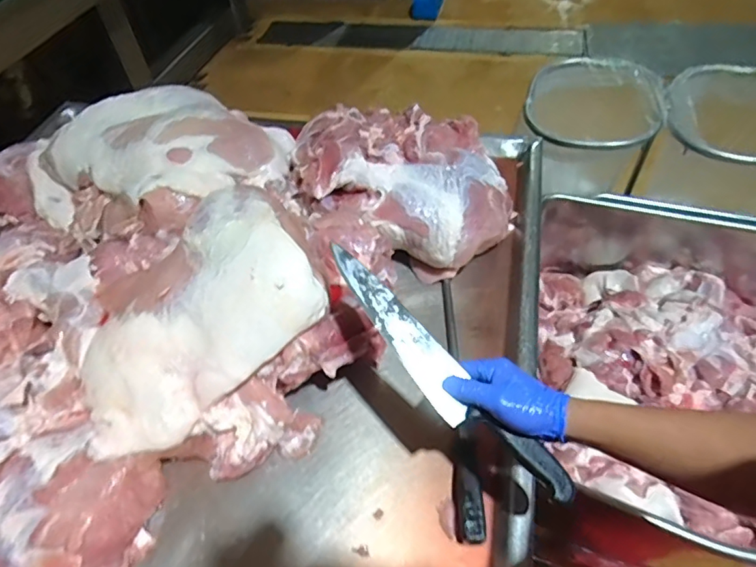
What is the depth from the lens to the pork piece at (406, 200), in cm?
87.2
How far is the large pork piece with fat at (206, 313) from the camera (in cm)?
67.4
